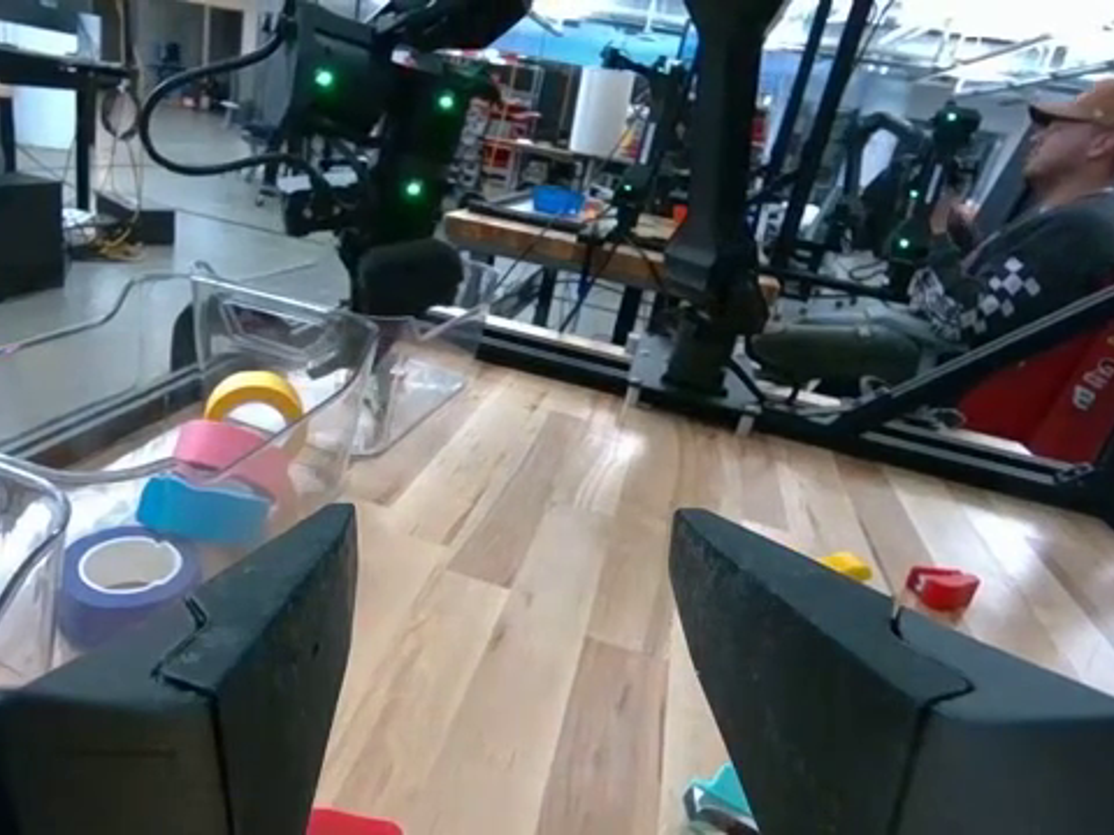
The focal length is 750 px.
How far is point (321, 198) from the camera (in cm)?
48.6
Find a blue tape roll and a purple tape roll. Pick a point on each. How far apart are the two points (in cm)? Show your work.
Blue tape roll: pixel (216, 513), depth: about 36.6 cm
Purple tape roll: pixel (133, 569), depth: about 33.3 cm
Gap across the image: about 3.4 cm
Depth gap = 36.6 - 33.3 = 3.3 cm
Total distance = sqrt(gap across the image^2 + depth gap^2) = sqrt(3.4^2 + 3.3^2) = 4.7 cm
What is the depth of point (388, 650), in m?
0.353
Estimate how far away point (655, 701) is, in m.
0.350
